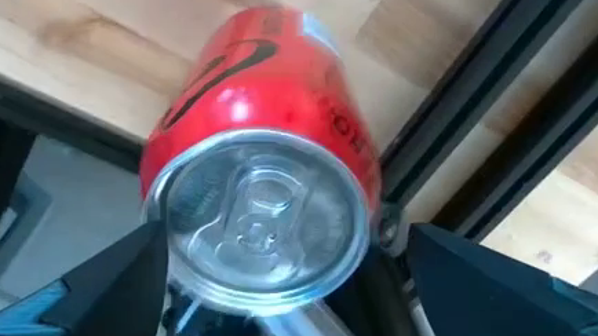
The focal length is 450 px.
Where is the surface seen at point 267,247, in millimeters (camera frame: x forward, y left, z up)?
(112, 8, -20)

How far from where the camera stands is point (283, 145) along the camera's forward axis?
10.2cm

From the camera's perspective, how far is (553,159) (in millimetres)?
253

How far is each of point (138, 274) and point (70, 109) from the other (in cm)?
17.0

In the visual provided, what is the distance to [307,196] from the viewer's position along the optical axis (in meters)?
0.109

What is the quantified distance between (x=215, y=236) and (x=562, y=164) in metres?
0.228

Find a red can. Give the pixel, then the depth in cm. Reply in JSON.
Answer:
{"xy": [262, 121], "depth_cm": 10.0}

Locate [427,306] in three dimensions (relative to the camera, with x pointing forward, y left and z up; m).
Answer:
(0.098, -0.027, -0.029)

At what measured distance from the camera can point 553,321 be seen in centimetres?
6.6

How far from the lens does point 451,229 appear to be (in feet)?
0.882

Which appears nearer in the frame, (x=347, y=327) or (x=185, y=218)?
(x=185, y=218)

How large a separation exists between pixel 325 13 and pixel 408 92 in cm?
6.3

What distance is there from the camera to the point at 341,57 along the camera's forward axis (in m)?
0.225

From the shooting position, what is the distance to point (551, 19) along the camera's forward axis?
0.213 m

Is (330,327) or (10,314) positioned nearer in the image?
(10,314)

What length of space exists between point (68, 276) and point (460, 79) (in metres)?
0.210

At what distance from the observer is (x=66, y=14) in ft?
0.636

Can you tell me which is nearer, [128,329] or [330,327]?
[128,329]
